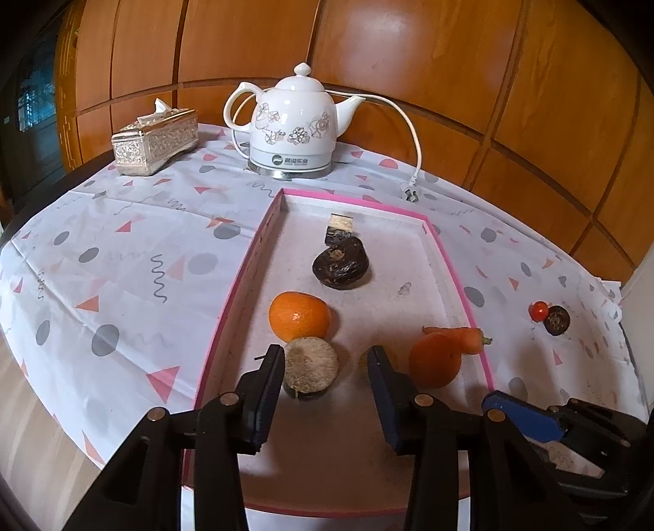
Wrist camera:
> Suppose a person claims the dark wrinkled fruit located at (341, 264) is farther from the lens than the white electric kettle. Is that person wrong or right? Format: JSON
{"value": "wrong"}
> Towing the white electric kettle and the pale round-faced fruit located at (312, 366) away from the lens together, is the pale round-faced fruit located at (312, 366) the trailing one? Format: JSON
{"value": "yes"}
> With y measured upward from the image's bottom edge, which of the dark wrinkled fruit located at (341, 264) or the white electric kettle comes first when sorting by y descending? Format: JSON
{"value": "the white electric kettle"}
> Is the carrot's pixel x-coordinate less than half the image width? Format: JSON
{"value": "no"}
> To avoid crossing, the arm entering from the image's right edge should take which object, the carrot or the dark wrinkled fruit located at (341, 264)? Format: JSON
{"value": "the carrot"}
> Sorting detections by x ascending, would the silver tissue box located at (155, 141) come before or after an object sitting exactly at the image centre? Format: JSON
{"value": "before"}
